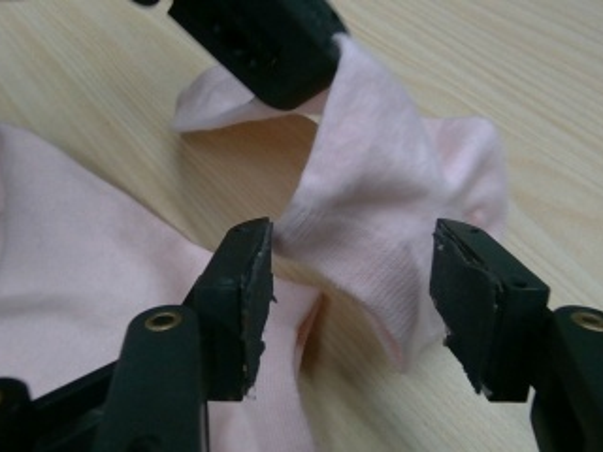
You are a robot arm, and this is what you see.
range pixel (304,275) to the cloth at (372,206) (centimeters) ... 5.4
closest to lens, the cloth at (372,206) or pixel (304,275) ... cloth at (372,206)
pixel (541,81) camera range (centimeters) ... 20.8
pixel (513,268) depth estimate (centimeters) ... 7.2
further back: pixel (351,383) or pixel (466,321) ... pixel (351,383)
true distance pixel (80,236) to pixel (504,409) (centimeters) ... 16.2
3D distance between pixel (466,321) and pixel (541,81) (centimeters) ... 18.5
